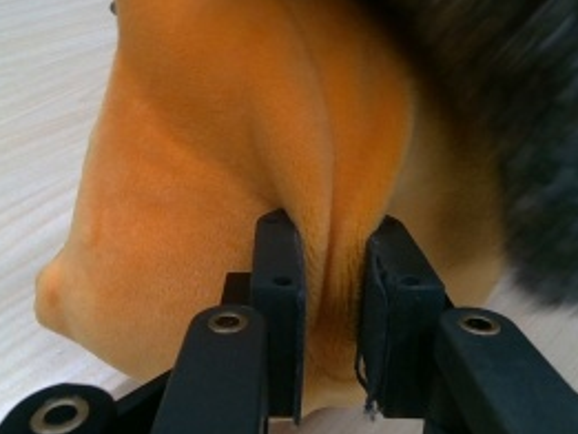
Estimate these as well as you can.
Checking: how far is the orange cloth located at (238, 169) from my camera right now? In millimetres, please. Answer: I'd say 101 millimetres.
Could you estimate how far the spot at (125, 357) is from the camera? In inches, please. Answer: Close to 4 inches.
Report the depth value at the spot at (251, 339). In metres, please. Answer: That's 0.07 metres.
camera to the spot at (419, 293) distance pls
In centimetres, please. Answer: Looks like 8 centimetres.
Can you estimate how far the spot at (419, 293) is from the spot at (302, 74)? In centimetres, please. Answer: Roughly 5 centimetres.
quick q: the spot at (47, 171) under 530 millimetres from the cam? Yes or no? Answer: Yes.
